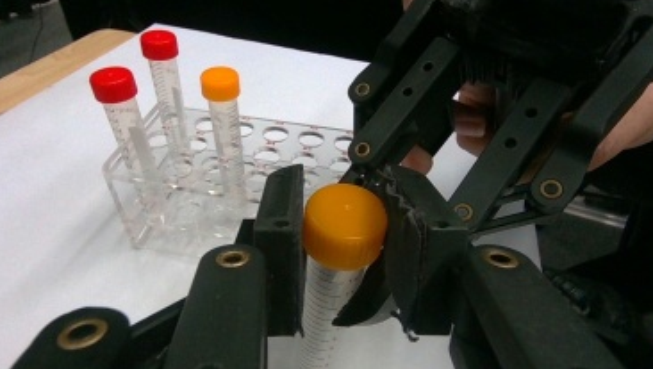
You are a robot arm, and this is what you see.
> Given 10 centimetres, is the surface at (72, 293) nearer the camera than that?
No
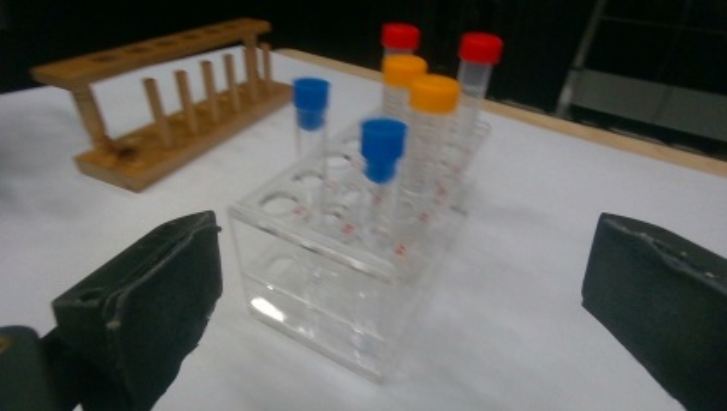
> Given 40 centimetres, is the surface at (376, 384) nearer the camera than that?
Yes
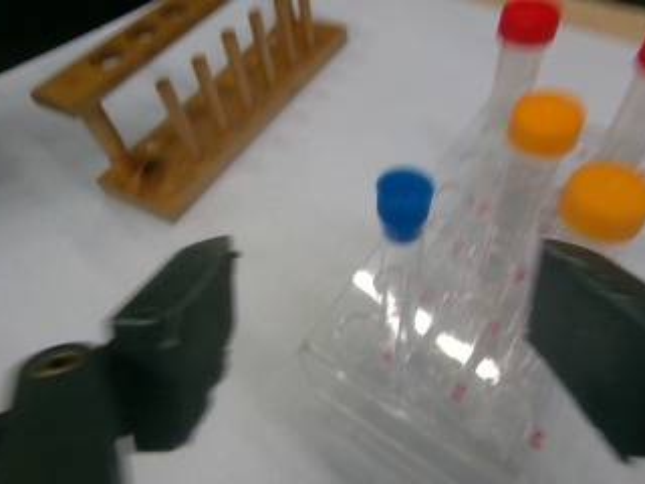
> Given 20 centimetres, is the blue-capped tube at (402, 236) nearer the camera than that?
Yes
